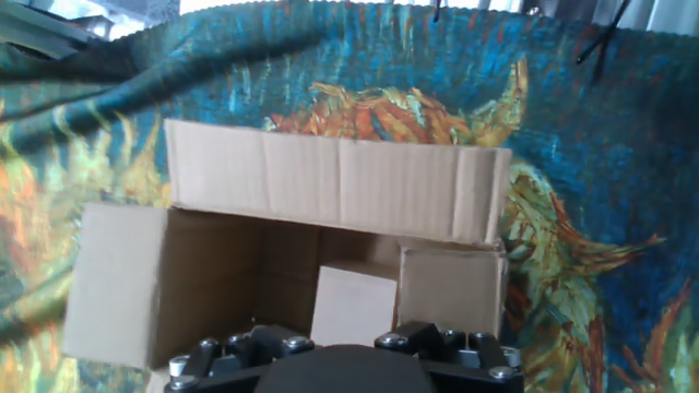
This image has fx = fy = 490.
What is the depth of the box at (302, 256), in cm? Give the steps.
True size ~ 25.9 cm
Edges: (82, 237), (504, 274)
Size in the image = sqrt((504 - 82)**2 + (274 - 237)**2) = 424 px
Depth = focal length * true size / size in the image = 490 * 25.9 / 424 = 29.9 cm
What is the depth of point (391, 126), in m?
0.42
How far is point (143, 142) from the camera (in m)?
0.48
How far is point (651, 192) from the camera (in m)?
0.37
